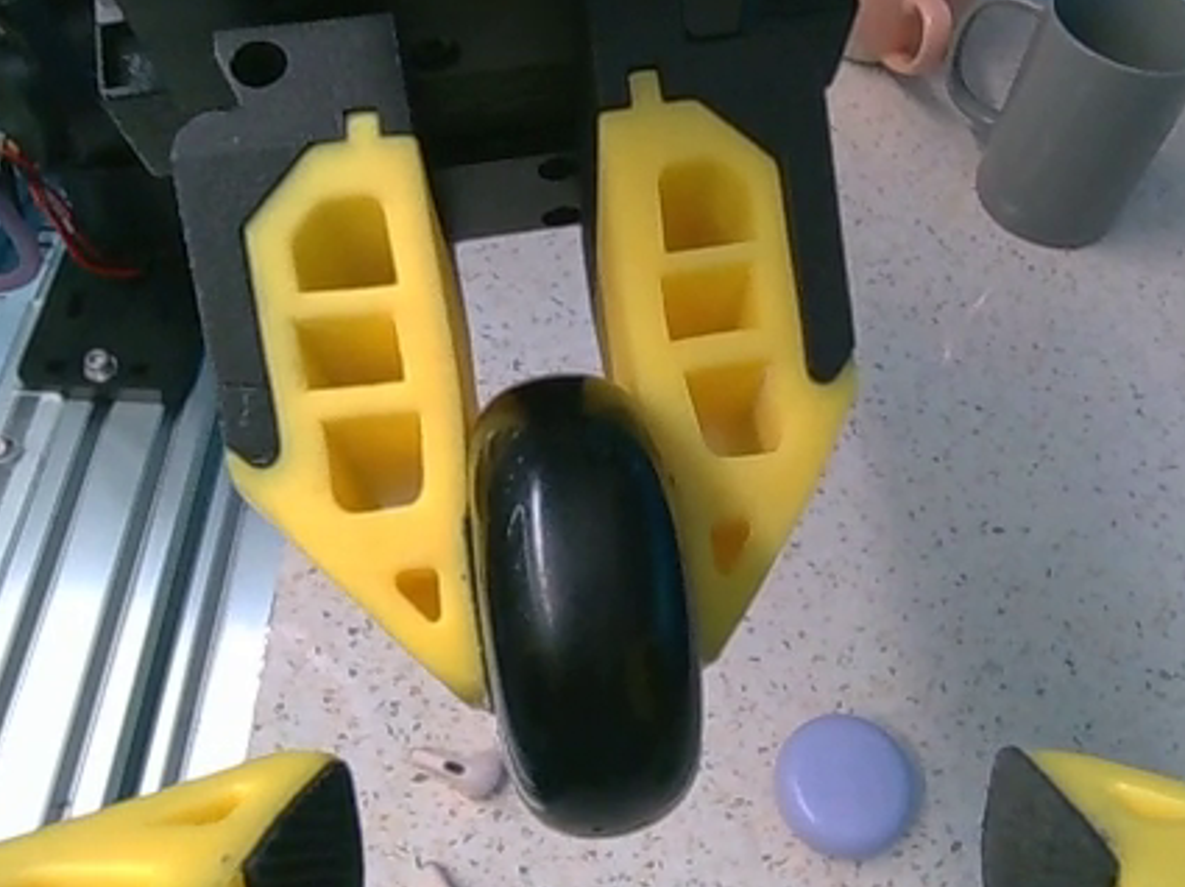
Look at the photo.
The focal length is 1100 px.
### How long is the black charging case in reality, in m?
0.046 m

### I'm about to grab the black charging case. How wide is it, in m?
0.020 m

